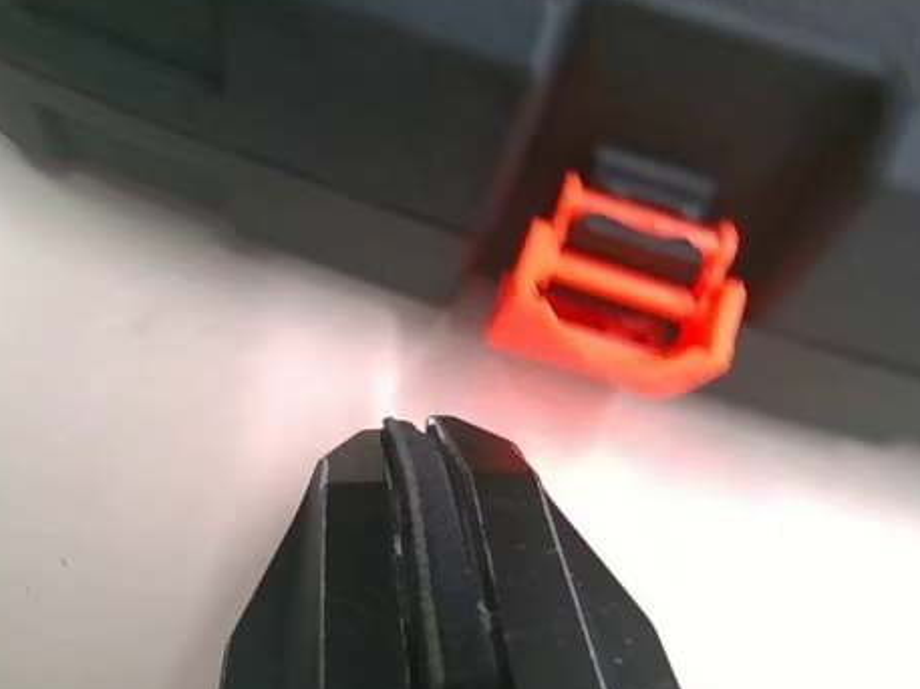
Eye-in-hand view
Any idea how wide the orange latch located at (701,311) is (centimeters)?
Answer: 2.7
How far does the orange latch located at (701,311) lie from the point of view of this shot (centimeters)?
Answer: 9.9
